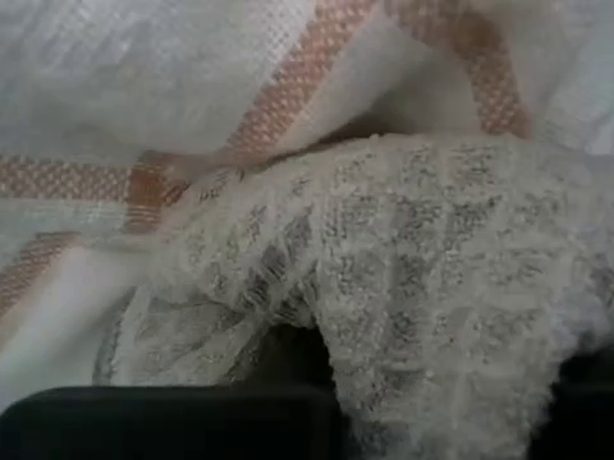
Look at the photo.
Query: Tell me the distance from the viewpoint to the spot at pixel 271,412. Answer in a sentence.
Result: The estimated depth of the spot at pixel 271,412 from the camera is 3.6 centimeters.
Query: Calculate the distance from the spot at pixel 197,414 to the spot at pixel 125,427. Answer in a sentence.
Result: The distance from the spot at pixel 197,414 to the spot at pixel 125,427 is 0.7 centimeters.
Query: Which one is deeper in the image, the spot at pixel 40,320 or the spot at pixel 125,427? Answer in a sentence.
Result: Ranking the spot at pixel 125,427 and the spot at pixel 40,320 by depth, the farther comes out as the spot at pixel 40,320.
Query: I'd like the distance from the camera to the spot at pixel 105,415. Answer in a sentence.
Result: The z-distance from the camera to the spot at pixel 105,415 is 3.7 centimeters.
